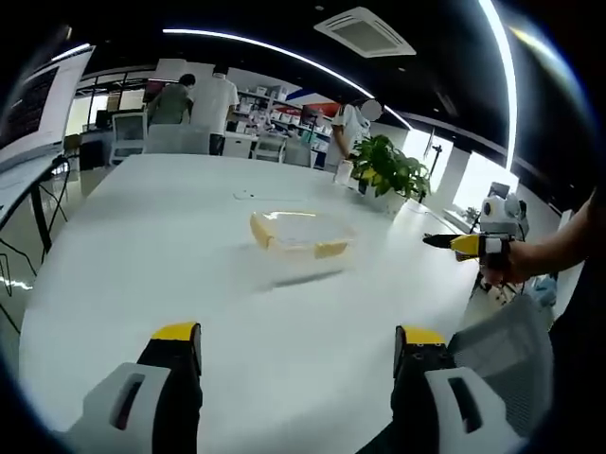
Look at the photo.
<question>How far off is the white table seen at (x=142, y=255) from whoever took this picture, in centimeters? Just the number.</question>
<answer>24.2</answer>
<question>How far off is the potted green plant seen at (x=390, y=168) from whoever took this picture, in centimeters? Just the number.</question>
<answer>74.7</answer>
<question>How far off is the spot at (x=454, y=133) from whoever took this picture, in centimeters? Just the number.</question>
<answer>388.5</answer>
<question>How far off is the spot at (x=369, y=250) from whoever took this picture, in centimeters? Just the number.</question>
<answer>48.0</answer>
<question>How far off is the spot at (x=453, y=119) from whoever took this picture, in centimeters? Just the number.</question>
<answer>345.2</answer>
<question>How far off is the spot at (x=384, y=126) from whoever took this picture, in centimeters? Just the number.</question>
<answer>563.6</answer>
